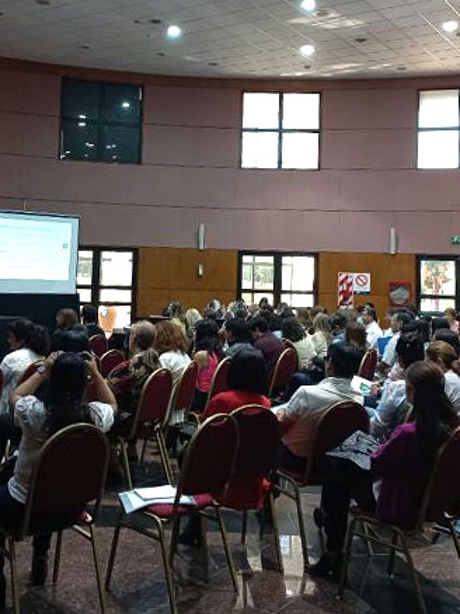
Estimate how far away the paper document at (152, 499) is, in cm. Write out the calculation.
Endpoints: (121, 507), (193, 497)
True size ~ 34.7 cm
Apparent size = sqrt((193 - 121)**2 + (507 - 497)**2) = 73 px
Focal length ~ 620 px
Depth = focal length * true size / apparent size = 620 * 34.7 / 73 = 294.7 cm
